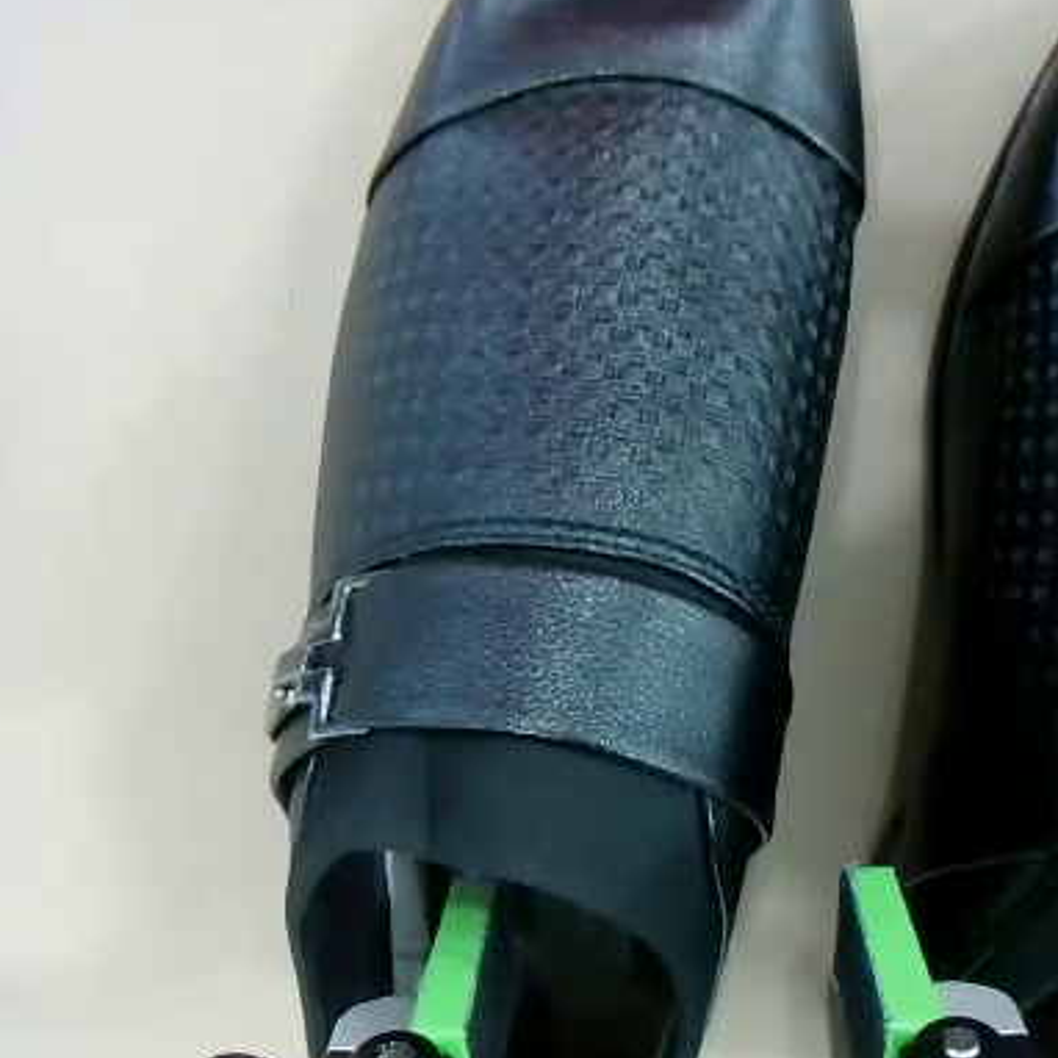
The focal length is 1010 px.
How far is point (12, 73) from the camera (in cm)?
17.0
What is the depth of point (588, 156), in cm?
13.8
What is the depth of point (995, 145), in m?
0.179
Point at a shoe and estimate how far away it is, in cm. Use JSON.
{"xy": [535, 688], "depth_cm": 11.9}
